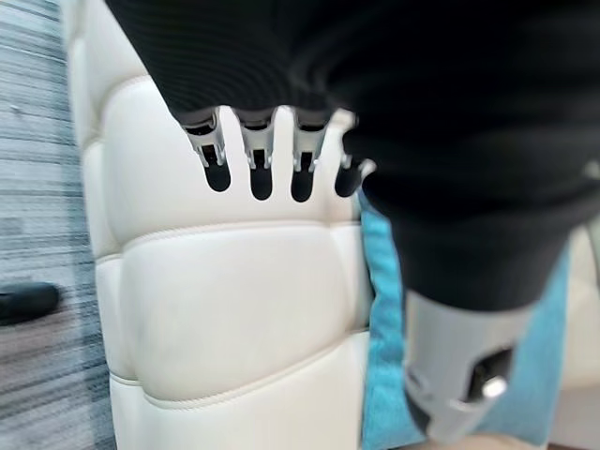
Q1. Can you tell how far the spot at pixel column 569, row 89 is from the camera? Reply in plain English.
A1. It's 3.8 centimetres away.

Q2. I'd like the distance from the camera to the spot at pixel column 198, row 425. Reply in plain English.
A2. Maybe 29.4 centimetres.

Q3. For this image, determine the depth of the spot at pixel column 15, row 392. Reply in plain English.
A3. Somewhere near 45.7 centimetres.

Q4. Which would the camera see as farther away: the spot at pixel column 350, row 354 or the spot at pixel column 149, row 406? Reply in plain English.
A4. Looks like the spot at pixel column 350, row 354.

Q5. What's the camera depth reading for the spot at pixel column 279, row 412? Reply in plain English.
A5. Maybe 33.2 centimetres.

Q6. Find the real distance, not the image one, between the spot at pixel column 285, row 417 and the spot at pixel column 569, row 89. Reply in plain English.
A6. The distance is about 37.5 centimetres.

